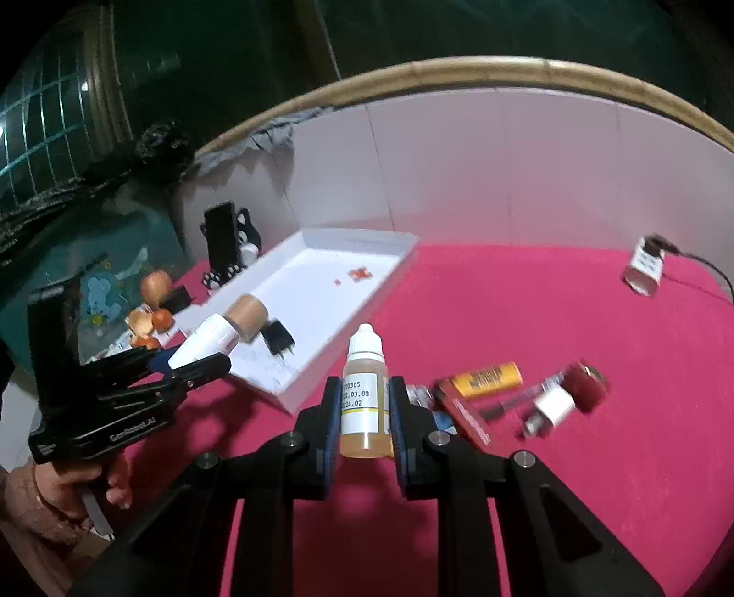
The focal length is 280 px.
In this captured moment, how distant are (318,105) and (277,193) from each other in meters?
0.186

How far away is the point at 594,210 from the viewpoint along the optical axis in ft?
1.004

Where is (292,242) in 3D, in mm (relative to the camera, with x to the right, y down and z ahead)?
(-136, -127, 519)

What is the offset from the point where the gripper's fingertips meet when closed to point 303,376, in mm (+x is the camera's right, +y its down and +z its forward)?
(-57, 26, 125)

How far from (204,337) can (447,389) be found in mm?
192

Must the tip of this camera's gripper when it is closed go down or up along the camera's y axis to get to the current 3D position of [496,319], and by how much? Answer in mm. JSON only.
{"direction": "up", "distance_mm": 25}

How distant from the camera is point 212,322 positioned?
198mm

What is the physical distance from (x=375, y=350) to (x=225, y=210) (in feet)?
1.637

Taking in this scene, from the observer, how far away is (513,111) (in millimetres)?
276

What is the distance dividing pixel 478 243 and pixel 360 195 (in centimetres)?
20.9

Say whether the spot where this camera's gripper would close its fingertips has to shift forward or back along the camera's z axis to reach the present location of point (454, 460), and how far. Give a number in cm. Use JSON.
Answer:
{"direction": "back", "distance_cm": 6.6}

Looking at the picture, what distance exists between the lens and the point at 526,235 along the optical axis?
38.1 cm

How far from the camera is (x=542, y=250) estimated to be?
36.9cm

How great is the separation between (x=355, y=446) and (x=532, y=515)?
65 millimetres

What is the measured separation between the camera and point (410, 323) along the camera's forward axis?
0.319 metres

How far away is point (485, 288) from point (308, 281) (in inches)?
10.58

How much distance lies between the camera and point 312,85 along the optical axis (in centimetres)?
42.9

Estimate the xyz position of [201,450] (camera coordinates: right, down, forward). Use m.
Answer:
(-0.170, 0.148, 0.233)

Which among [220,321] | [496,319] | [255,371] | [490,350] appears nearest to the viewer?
[220,321]

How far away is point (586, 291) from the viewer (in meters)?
0.276

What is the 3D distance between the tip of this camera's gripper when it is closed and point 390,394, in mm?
25

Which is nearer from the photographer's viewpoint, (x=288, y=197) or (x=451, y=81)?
(x=451, y=81)

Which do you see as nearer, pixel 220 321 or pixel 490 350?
pixel 220 321

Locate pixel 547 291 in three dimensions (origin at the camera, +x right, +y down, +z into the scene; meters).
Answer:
(0.229, -0.022, 0.299)

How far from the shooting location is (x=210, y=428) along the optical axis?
256 mm

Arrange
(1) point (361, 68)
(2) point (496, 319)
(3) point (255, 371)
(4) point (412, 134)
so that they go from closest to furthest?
(2) point (496, 319) < (3) point (255, 371) < (4) point (412, 134) < (1) point (361, 68)

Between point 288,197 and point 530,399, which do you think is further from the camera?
point 288,197
